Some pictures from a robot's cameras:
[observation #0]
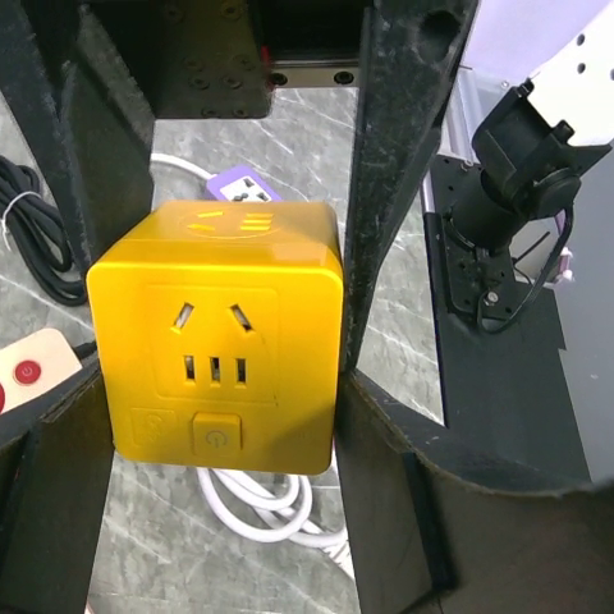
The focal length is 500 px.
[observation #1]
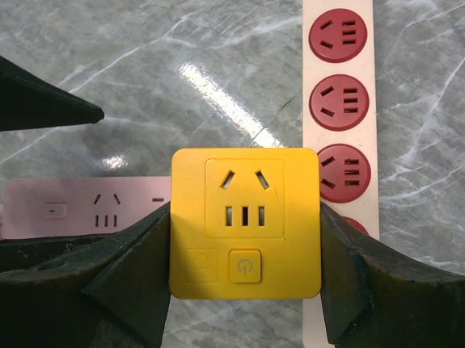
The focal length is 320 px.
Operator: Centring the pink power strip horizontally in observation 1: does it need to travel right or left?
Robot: Right.
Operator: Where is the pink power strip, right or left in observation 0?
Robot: Left.
